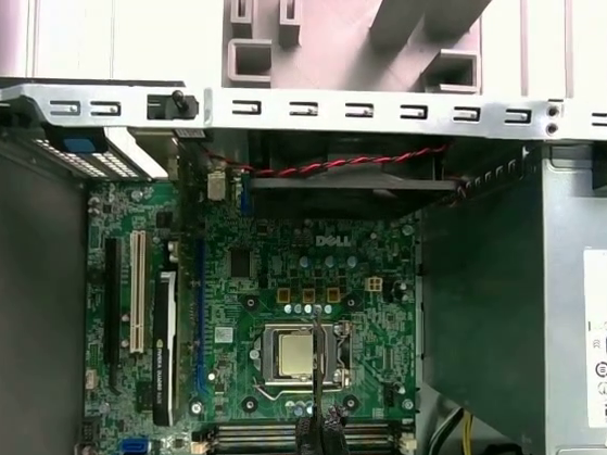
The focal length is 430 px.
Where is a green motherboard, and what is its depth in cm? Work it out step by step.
Location: (261, 288)
Opposite edges: (87, 338), (414, 338)
Size in pixels = 414 - 87 = 327 px
Actual size ≈ 24.2 cm
Distance = focal length * actual size / size in pixels = 430 * 24.2 / 327 = 31.8 cm
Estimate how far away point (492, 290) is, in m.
0.231
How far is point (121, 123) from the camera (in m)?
0.164
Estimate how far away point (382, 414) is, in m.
0.322
